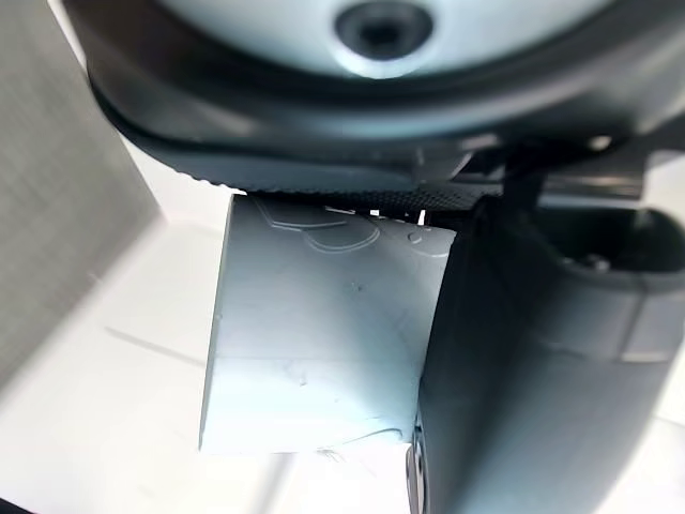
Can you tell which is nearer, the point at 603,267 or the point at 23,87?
the point at 603,267

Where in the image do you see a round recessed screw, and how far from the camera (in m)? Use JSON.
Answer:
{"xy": [384, 24], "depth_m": 0.041}

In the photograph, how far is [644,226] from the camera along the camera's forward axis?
0.046m

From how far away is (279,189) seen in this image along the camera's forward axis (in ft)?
0.238

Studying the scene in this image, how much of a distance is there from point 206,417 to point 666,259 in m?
0.091

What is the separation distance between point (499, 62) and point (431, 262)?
0.165 ft

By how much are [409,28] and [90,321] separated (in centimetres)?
118.3

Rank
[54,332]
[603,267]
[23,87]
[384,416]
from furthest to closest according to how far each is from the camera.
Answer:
1. [54,332]
2. [23,87]
3. [384,416]
4. [603,267]

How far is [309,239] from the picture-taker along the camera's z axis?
8.0 cm

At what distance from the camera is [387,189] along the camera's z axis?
65 millimetres

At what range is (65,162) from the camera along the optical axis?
2.587 feet

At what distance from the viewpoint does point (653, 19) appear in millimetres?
37

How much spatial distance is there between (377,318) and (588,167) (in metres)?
0.053

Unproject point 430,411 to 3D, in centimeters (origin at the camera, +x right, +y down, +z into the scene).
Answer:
(1.7, 3.2, 7.3)

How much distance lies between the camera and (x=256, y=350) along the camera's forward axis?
76 millimetres

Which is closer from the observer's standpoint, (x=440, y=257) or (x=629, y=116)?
(x=629, y=116)

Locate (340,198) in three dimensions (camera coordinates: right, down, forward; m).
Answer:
(-0.004, -0.018, 0.079)

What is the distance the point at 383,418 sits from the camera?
81 mm
